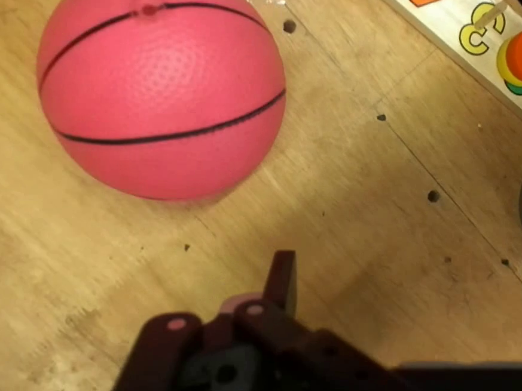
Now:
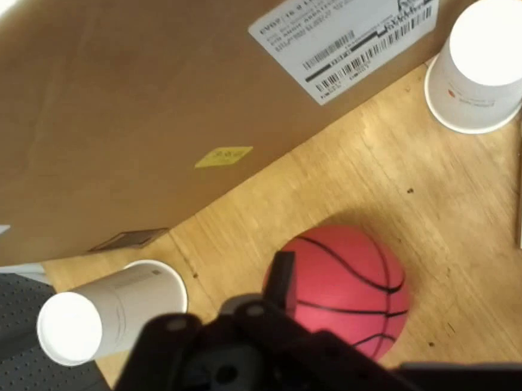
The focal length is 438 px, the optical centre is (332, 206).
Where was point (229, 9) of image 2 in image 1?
out of view
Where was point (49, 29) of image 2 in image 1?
out of view
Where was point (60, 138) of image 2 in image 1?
out of view
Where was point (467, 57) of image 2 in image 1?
out of view
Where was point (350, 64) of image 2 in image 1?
out of view
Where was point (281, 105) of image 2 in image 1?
out of view
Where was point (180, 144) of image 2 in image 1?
out of view
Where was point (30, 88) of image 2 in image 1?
out of view
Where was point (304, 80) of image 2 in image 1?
out of view
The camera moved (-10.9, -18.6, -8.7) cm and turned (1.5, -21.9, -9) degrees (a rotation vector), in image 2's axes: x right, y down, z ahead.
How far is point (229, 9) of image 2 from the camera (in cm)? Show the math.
Same point in image 1: out of view, so can't triangulate
Depth: about 17.7 cm
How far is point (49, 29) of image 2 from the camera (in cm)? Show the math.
Same point in image 1: out of view, so can't triangulate
Depth: about 13.8 cm
